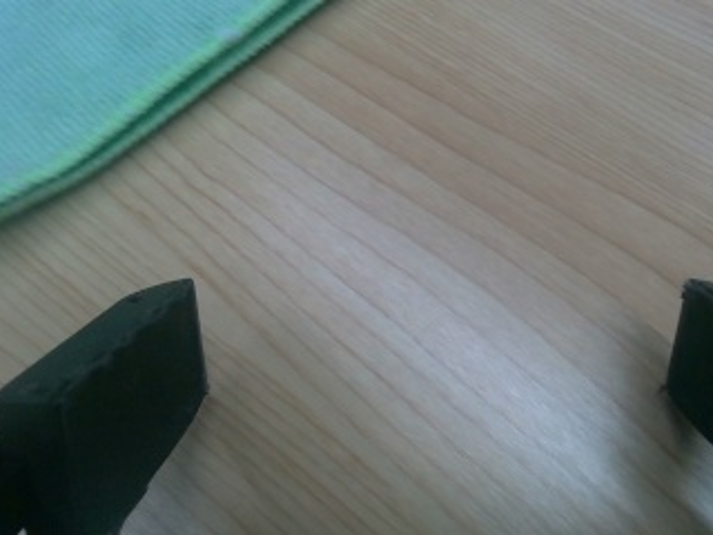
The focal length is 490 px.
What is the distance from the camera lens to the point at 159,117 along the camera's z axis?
134mm

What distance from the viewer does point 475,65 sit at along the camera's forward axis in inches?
5.34

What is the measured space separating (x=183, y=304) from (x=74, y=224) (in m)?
0.07

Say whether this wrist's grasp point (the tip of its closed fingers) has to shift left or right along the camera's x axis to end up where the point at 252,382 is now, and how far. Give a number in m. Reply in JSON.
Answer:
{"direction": "left", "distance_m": 0.038}

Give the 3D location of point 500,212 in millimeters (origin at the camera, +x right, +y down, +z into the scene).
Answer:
(35, -13, 114)

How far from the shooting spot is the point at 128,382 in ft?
0.22

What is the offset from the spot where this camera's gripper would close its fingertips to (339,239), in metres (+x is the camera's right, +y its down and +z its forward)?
(-0.021, -0.013, 0.004)

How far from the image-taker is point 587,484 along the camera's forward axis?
8.7 centimetres

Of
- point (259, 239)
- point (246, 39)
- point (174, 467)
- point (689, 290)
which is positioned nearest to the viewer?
point (689, 290)

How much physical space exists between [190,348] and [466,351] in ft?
0.18

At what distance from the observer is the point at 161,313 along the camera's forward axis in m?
0.07

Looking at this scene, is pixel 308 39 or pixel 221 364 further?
pixel 308 39

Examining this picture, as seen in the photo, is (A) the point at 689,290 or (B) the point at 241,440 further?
(B) the point at 241,440

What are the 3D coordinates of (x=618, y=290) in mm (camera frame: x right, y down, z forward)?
(58, 5, 102)

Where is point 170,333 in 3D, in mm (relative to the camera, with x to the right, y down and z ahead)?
(-28, 10, 76)

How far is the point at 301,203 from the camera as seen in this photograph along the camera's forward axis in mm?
121

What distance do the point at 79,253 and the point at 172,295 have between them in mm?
58

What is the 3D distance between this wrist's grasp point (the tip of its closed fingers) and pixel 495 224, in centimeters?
2.3

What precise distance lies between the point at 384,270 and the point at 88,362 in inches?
2.51

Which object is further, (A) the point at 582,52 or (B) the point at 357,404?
(A) the point at 582,52

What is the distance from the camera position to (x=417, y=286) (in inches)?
4.26

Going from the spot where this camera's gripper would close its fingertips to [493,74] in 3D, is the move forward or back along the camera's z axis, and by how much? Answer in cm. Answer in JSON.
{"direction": "forward", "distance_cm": 2.2}

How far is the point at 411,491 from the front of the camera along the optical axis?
0.09 meters

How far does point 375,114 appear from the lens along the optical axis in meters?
0.13

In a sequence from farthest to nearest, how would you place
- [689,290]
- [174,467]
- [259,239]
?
1. [259,239]
2. [174,467]
3. [689,290]

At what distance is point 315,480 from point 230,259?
0.05 m

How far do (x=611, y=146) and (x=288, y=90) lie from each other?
0.09 m
